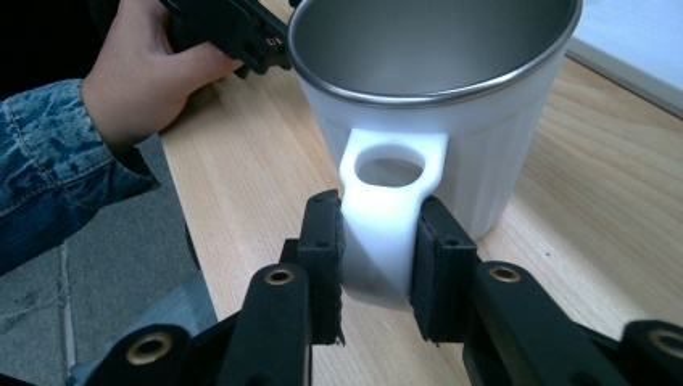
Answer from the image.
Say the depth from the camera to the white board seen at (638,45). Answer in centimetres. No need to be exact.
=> 19
